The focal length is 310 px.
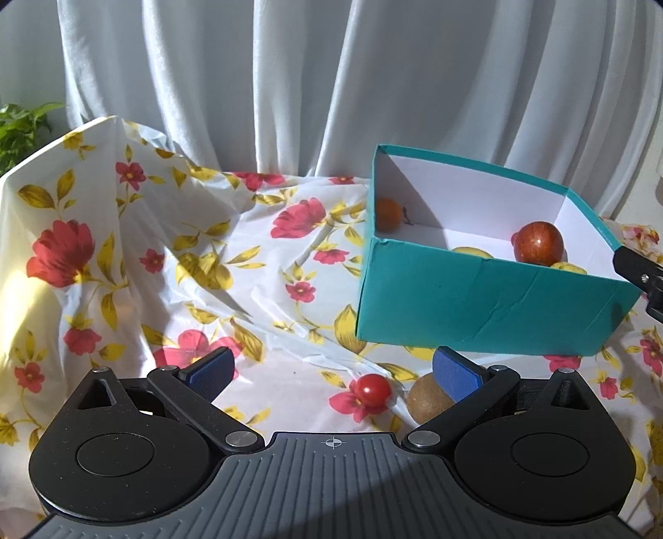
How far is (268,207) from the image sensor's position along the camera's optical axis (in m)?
0.411

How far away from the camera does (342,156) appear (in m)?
0.468

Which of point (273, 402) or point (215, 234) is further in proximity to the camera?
point (215, 234)

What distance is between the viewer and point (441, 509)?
0.040 m

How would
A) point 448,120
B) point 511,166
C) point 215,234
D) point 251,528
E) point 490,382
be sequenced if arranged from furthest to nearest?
point 511,166
point 448,120
point 215,234
point 490,382
point 251,528

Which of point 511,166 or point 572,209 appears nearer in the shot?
point 572,209

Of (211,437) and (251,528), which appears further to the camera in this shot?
(211,437)

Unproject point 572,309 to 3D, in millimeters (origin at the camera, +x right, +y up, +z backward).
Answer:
(209, -31, -209)

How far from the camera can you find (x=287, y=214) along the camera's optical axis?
1.339 feet

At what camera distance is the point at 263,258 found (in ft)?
1.135

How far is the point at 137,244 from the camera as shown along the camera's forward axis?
283mm

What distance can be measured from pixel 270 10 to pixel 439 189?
0.327 m

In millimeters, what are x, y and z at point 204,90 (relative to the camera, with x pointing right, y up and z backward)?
(-201, 291, -400)

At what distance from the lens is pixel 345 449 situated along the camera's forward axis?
58 mm

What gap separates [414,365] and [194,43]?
0.509 meters

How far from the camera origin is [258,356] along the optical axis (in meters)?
0.249

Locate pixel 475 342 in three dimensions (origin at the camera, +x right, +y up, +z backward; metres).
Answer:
(0.128, -0.061, -0.251)

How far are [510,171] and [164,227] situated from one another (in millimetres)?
433

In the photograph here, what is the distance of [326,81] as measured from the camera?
15.42 inches

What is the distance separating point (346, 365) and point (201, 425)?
185 mm

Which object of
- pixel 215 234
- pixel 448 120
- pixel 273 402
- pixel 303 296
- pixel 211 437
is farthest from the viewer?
pixel 448 120

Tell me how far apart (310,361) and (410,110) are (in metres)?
0.400

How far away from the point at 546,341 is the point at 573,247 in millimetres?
174
